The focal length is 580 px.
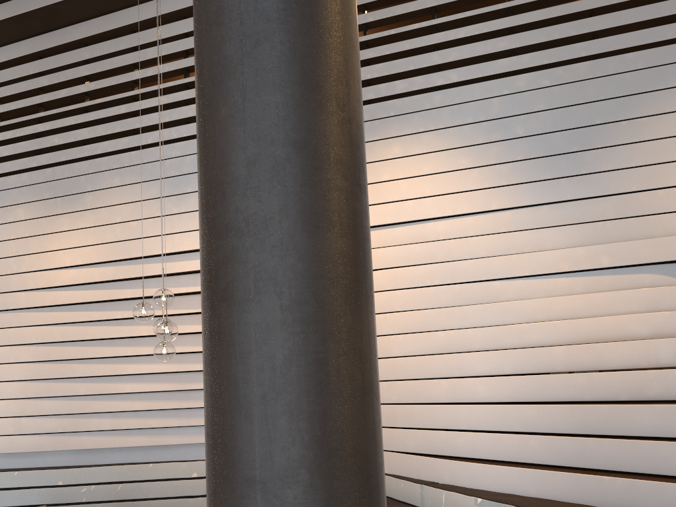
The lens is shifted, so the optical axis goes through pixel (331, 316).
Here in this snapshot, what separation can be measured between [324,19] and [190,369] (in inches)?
189

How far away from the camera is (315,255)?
111cm

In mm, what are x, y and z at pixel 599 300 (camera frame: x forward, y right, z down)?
(4021, 1855, -109)

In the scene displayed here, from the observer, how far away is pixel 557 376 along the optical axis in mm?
3646

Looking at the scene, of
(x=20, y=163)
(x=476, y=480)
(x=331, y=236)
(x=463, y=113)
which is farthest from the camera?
(x=20, y=163)

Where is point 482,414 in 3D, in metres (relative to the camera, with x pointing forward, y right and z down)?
(3.88, 1.01, 0.65)

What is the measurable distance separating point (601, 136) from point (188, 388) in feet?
13.8

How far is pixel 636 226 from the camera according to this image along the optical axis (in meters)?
4.16

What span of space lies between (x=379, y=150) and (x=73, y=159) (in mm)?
3156

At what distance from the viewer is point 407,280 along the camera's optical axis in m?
4.64

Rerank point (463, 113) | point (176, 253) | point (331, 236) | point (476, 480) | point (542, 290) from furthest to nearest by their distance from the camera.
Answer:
point (176, 253) > point (463, 113) > point (542, 290) > point (476, 480) > point (331, 236)

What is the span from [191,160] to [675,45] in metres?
3.97

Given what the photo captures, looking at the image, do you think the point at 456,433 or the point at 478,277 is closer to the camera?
the point at 456,433

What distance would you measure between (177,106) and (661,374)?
15.4 ft

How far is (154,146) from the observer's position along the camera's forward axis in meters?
5.62

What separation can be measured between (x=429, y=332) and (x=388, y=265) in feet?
2.14

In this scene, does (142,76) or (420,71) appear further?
(142,76)

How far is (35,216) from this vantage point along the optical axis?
5.88 metres

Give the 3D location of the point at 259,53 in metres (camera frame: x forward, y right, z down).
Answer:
(1.15, -0.14, -0.52)

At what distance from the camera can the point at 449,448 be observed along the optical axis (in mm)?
4036

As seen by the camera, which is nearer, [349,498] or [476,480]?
[349,498]

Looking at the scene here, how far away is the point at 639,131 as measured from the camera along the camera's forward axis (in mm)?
4202

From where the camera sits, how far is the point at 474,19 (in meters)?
4.75
